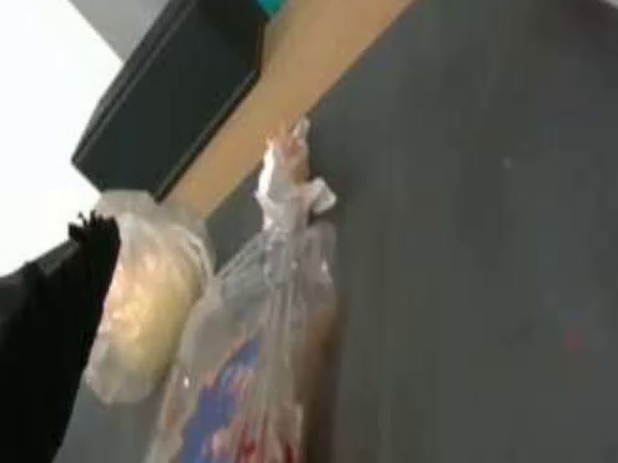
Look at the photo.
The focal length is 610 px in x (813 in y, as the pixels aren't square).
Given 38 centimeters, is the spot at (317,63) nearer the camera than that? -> No
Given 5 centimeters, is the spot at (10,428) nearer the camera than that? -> No
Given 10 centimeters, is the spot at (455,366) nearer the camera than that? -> No
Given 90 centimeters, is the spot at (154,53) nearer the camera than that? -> Yes
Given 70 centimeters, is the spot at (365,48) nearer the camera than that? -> Yes
